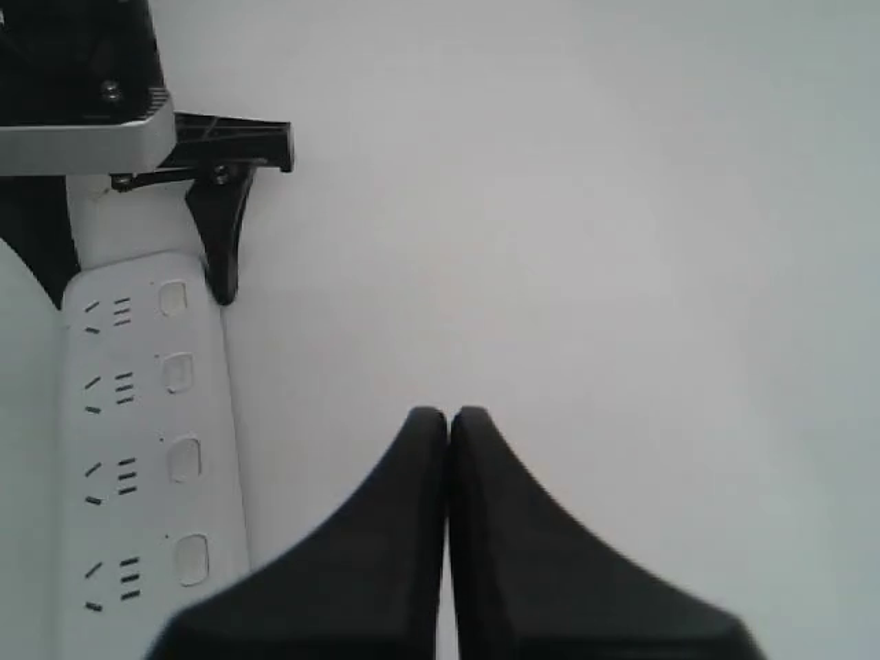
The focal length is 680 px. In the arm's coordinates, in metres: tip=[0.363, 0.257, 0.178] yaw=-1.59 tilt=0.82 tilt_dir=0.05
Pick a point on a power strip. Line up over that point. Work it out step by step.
Power strip: at (136, 439)
Going straight down, the gripper lands at: (461, 580)
Gap right in the picture ≈ -0.141 m
Gap up in the picture ≈ 0.054 m
Picture right, in the arm's axes = (cos(yaw), sin(yaw)) = (cos(-1.59), sin(-1.59)) = (-0.019, -1.000)
Picture up, in the arm's axes = (-sin(yaw), cos(yaw)) = (1.000, -0.019)
Move = gap right × picture right + gap up × picture up = -0.141 × (-0.019, -1.000) + 0.054 × (1.000, -0.019) = (0.057, 0.140) m
Target = tip + move = (0.363, 0.257) + (0.057, 0.140) = (0.420, 0.397) m
Distance to move = √(0.057² + 0.140²) = 0.151 m
Lined up before the move (within 0.02 m)? 0.151 ≥ 0.02, so no
